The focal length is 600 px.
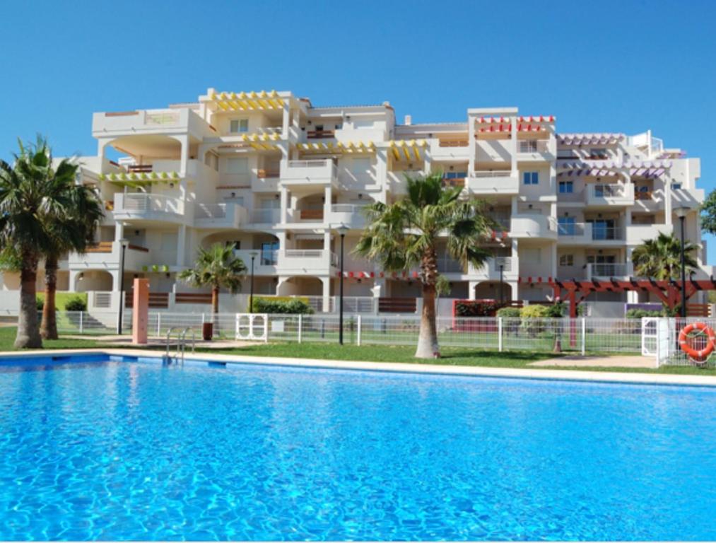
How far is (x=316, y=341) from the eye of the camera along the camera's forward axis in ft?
81.1

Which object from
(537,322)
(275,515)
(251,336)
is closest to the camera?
(275,515)

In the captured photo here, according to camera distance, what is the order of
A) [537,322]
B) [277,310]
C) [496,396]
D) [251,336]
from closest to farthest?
[496,396], [537,322], [251,336], [277,310]

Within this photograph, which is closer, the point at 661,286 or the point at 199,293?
the point at 661,286

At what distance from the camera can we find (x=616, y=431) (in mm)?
9930

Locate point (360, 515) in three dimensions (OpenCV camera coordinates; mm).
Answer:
(28, 2428, 6008)

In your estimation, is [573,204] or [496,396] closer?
[496,396]

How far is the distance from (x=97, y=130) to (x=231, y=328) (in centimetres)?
2118

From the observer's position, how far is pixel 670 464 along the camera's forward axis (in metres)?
7.95

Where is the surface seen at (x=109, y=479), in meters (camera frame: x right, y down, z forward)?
(-2.87, 2.39, 6.94)

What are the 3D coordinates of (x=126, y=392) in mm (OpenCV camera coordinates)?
(-5088, 2661, 13227)

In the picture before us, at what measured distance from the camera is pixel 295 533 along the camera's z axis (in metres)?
5.49

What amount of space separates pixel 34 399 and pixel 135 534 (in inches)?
317

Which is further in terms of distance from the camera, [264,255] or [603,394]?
[264,255]

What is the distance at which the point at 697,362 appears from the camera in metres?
17.5

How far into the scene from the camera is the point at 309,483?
6.93 meters

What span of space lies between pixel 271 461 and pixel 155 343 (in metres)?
17.1

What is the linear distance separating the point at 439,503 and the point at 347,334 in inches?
731

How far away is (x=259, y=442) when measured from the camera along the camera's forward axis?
8922 mm

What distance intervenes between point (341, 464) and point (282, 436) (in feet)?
5.82

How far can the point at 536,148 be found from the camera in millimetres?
41531

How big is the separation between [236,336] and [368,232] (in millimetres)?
9789

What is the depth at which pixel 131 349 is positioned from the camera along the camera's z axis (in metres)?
20.5
